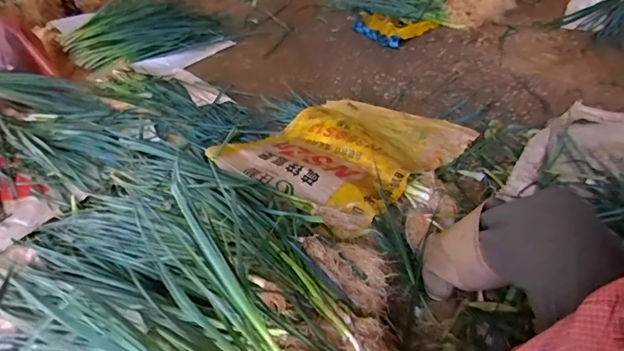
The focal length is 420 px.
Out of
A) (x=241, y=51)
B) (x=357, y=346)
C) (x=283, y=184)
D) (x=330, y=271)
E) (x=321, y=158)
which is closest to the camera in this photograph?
(x=357, y=346)

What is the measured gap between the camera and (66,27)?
2055mm

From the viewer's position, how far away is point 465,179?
1.22m

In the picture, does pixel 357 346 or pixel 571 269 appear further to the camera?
pixel 357 346

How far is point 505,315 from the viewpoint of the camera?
2.763 feet

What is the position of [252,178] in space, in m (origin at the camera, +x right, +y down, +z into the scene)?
(-0.159, 0.007, 1.120)

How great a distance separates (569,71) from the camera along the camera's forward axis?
1.56m

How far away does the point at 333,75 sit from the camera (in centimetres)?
180.6

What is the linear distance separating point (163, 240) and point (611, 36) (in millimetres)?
1851

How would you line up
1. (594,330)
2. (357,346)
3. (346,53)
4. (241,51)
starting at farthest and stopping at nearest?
1. (241,51)
2. (346,53)
3. (357,346)
4. (594,330)

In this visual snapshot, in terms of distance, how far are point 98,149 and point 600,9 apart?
2.21m

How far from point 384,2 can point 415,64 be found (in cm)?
66.6

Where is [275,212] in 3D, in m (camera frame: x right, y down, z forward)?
(-0.083, 0.083, 0.934)

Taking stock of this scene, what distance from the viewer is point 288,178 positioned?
3.727ft

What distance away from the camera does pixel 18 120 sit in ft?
4.93

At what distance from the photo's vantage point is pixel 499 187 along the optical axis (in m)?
1.14

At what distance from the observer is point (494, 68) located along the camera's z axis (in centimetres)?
166.6

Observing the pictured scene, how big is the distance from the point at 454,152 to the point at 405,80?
0.54 meters

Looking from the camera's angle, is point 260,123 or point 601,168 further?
point 260,123

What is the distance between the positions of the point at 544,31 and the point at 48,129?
2062mm

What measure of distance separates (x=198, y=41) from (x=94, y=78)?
0.57 meters

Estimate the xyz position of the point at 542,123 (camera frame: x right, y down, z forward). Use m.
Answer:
(0.752, -0.170, 1.363)
